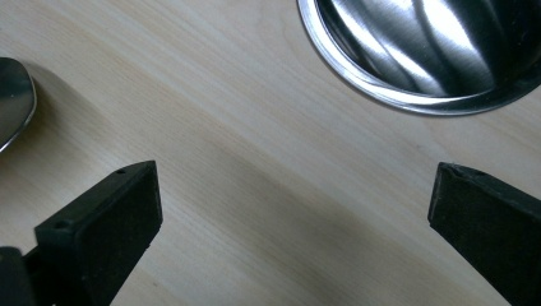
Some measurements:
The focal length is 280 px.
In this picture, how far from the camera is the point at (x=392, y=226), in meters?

Around 0.134 meters.

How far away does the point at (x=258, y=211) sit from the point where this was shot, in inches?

The depth is 5.4 inches.

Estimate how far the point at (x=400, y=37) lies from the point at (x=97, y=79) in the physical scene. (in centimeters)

Best guess: 16.2 centimeters.

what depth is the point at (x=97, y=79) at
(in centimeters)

The camera is 15.0 centimeters from the point at (x=97, y=79).

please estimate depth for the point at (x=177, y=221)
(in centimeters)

About 13.9 centimeters.

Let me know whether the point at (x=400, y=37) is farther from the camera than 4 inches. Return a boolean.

true

